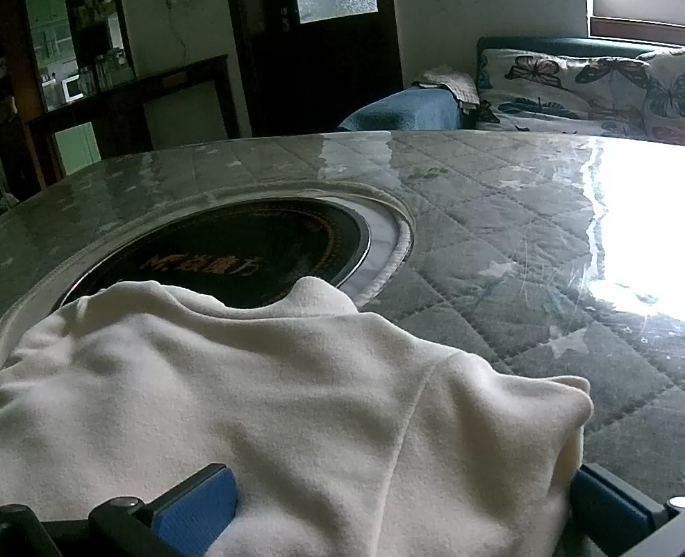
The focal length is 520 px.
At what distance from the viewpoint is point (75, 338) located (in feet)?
0.853

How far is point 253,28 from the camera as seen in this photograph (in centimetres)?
244.0

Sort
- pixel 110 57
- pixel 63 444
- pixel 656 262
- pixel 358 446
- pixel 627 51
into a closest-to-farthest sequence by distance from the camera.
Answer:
pixel 358 446
pixel 63 444
pixel 656 262
pixel 627 51
pixel 110 57

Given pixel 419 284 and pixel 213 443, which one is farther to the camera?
pixel 419 284

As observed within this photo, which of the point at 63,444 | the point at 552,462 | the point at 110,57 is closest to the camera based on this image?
the point at 552,462

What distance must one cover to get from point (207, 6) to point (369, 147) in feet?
7.740

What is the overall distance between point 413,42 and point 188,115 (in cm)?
135.2

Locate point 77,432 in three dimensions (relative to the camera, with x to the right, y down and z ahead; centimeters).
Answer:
(-10.4, 5.5, 17.4)

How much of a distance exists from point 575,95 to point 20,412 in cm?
176.4

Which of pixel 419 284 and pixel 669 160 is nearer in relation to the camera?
pixel 419 284

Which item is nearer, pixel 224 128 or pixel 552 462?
pixel 552 462

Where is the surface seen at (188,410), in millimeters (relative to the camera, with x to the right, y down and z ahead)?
(-58, 47, 182)

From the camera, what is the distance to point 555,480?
12.3cm

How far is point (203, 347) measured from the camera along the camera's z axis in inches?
8.47

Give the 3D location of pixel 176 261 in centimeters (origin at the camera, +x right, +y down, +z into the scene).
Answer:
(-12.7, -1.5, 38.0)

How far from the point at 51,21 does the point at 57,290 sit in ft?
16.176

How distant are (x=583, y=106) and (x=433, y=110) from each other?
53.1cm

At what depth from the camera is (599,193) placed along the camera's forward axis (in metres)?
0.361

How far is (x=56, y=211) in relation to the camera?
620mm

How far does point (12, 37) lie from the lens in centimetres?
354.8

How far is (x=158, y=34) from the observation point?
2598 millimetres

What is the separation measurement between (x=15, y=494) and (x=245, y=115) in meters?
2.677

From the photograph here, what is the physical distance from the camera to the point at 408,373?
173 mm
